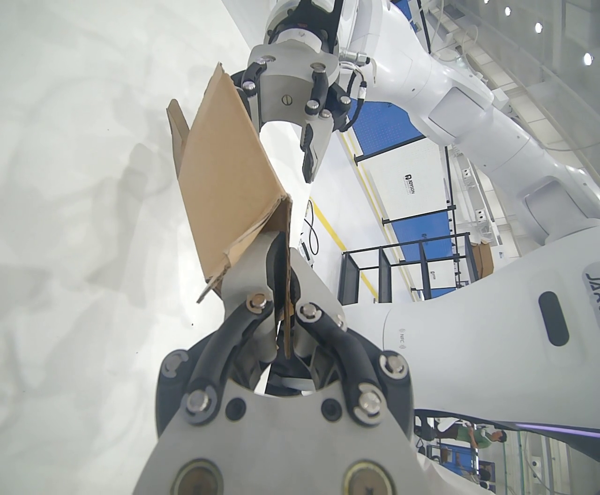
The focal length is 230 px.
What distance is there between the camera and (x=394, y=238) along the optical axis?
13.586 ft

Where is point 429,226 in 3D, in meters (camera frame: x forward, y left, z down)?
(3.781, -2.444, -0.430)

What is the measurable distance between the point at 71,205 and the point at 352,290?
2223mm

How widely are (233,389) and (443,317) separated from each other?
0.459m

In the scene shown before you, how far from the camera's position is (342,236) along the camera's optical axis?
242.4cm

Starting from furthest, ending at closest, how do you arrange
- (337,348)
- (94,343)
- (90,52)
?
(90,52)
(94,343)
(337,348)

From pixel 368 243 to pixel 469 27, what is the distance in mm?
5078

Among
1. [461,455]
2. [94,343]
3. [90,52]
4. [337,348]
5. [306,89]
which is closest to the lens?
[337,348]

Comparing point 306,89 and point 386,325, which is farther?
point 386,325

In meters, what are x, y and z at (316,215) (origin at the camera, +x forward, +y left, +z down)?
(2.000, -0.262, -0.322)

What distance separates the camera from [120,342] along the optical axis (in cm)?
21.5

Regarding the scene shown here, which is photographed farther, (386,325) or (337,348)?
(386,325)

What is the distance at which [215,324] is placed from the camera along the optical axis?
0.316 meters

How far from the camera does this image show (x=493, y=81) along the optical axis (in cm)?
394.4

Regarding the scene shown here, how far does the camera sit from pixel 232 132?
0.404 feet

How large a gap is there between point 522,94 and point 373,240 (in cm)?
403.7

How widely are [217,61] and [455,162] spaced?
16.536 feet

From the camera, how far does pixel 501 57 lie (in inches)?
146.84

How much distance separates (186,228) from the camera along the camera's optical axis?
0.980 ft

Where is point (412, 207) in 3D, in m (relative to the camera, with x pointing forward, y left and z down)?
(3.671, -2.084, -0.726)

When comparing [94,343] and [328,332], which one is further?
[94,343]

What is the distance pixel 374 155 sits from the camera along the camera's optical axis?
3180 millimetres

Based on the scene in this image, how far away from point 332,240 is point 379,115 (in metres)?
1.914
